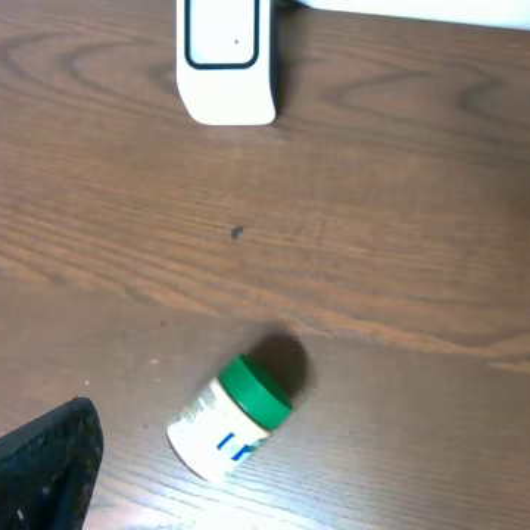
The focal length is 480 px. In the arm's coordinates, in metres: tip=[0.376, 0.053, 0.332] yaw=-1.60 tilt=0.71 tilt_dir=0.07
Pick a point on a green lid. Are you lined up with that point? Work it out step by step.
Green lid: at (251, 384)
Spot straight below the gripper: (367, 410)
Offset right in the picture ≈ -0.091 m
Offset up in the picture ≈ 0.019 m
Picture right, in the arm's axes = (cos(yaw), sin(yaw)) = (cos(-1.60), sin(-1.60)) = (-0.029, -1.000)
Picture up, in the arm's axes = (-sin(yaw), cos(yaw)) = (1.000, -0.029)
Move = offset right × picture right + offset up × picture up = -0.091 × (-0.029, -1.000) + 0.019 × (1.000, -0.029) = (0.022, 0.090) m
Target = tip + move = (0.376, 0.053) + (0.022, 0.090) = (0.398, 0.143) m
Length of the move = √(0.022² + 0.090²) = 0.093 m
Lined up (within 0.02 m)? 0.093 ≥ 0.02, so no
